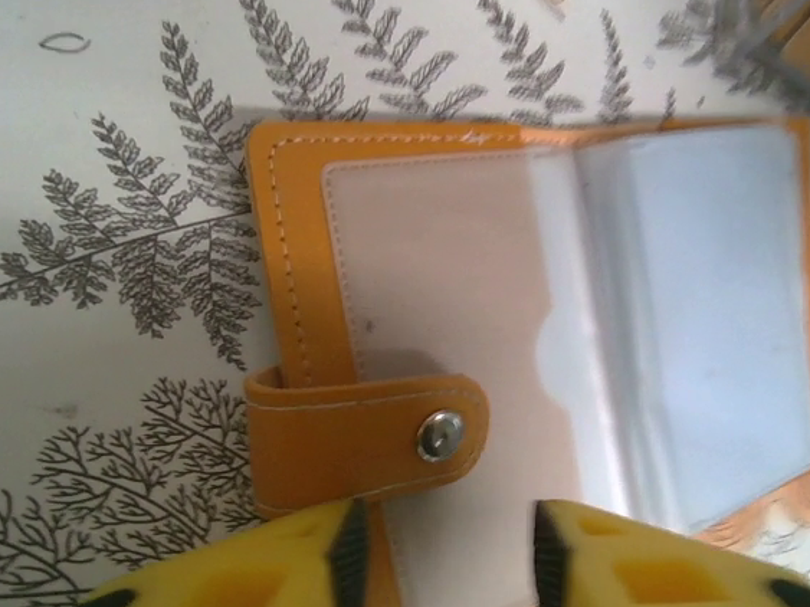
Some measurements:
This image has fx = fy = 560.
[request] What's the fingertip-to-target distance if the target is the orange stitched bifold card holder @ [436, 314]? A rough figure will do.
[reply] 4 cm.
